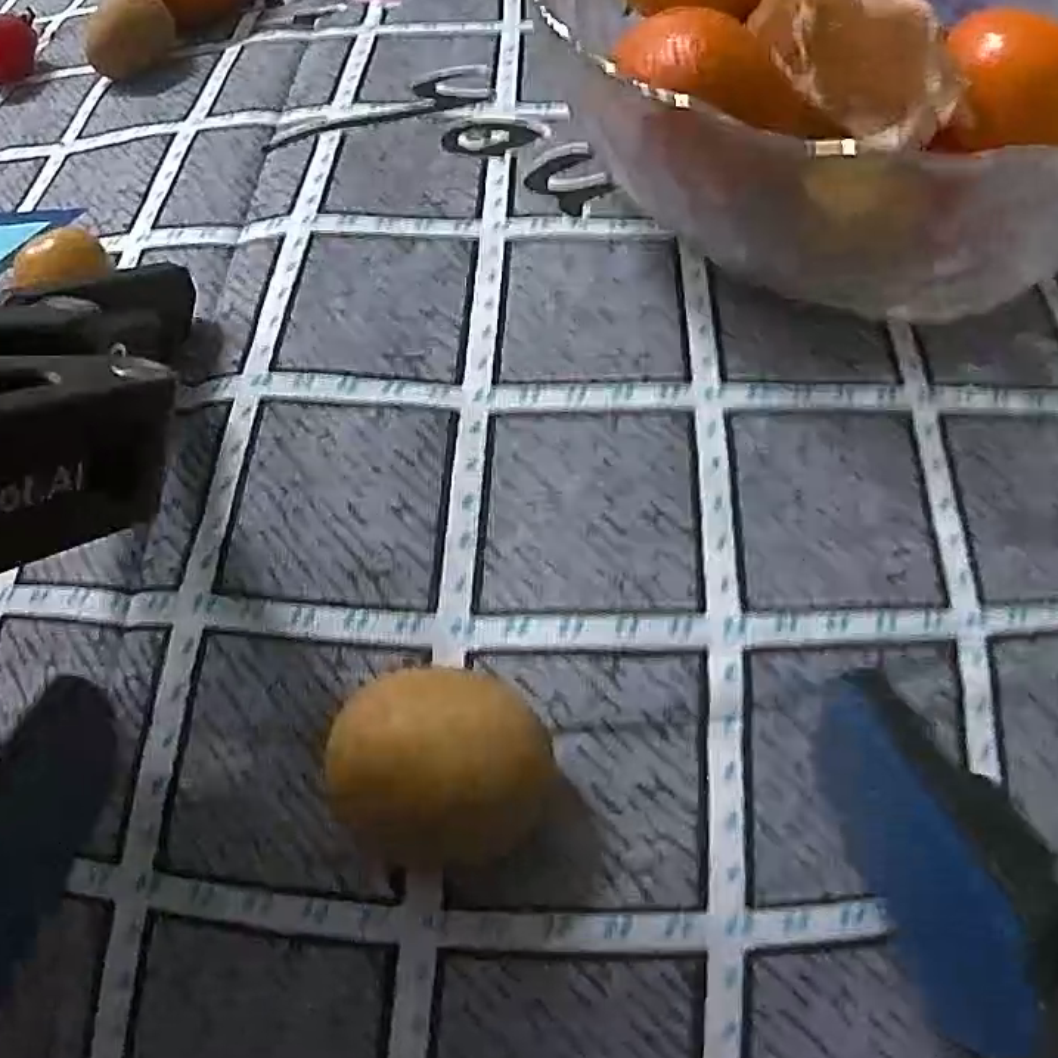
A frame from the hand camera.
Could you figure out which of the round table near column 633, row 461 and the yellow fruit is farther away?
the round table
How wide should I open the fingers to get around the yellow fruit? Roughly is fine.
approx. 3 cm
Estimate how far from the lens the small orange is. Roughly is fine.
approx. 16 cm
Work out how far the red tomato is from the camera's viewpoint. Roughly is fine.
approx. 23 cm
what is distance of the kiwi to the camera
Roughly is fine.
approx. 22 cm
